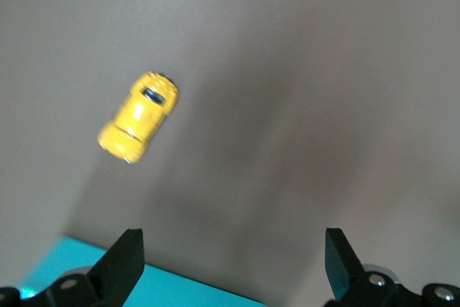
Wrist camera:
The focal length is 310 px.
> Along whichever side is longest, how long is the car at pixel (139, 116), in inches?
4.1
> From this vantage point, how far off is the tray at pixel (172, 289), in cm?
38.6
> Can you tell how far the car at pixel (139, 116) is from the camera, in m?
0.334
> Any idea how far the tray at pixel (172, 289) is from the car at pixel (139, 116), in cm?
22.5
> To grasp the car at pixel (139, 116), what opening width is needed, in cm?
4.7
